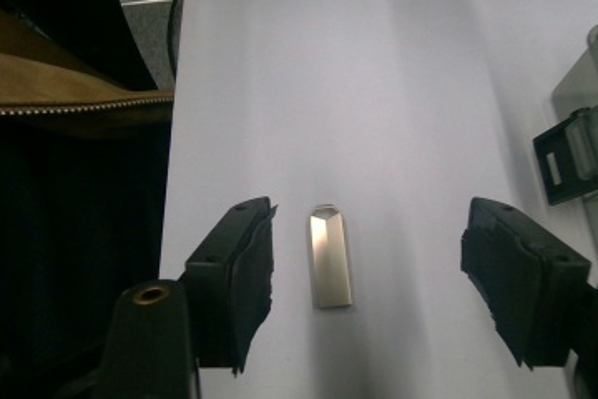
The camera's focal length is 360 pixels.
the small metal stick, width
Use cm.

1.2 cm

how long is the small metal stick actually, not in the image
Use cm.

3.8 cm

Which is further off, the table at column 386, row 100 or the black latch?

the table

